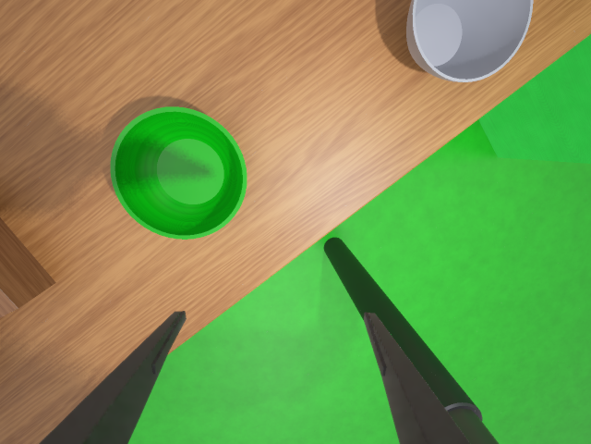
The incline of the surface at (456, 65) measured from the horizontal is 62°.
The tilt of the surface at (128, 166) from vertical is 25°.
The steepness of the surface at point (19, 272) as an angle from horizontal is 90°.
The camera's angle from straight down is 16°.
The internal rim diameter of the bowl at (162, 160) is 12.2 cm.
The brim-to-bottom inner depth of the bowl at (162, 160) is 4.3 cm.
